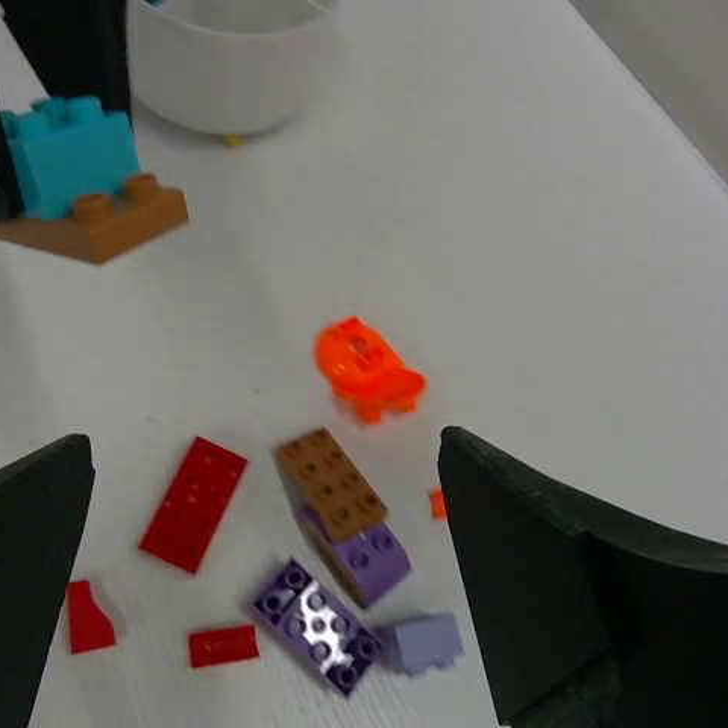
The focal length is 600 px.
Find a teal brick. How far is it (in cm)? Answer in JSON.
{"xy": [73, 150], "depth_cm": 15.0}
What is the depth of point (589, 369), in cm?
40.8
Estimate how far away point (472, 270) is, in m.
0.423
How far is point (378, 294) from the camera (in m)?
0.398
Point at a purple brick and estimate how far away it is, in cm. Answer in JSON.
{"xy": [305, 615], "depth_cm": 28.9}
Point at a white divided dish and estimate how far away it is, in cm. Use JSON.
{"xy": [220, 67], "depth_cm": 35.4}
